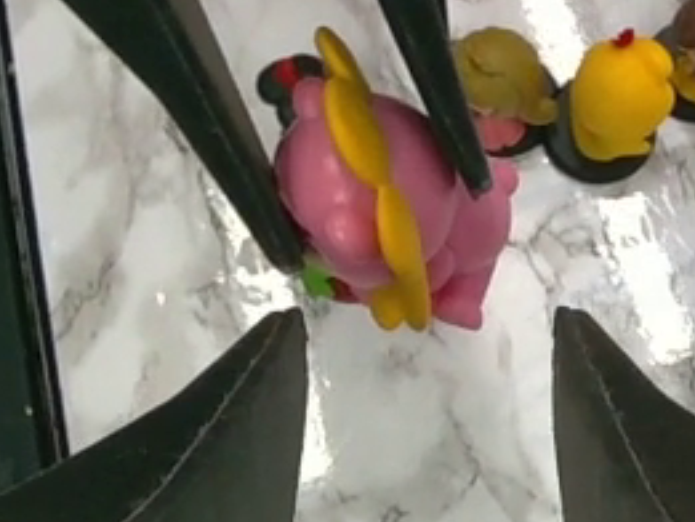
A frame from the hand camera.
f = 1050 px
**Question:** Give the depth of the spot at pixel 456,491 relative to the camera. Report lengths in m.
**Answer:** 0.41

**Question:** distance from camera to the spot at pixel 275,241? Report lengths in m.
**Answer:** 0.18

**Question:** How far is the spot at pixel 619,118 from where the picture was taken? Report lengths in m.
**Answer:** 0.37

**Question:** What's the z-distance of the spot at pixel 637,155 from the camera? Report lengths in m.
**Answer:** 0.41

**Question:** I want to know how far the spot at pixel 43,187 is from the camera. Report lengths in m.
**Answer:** 0.48

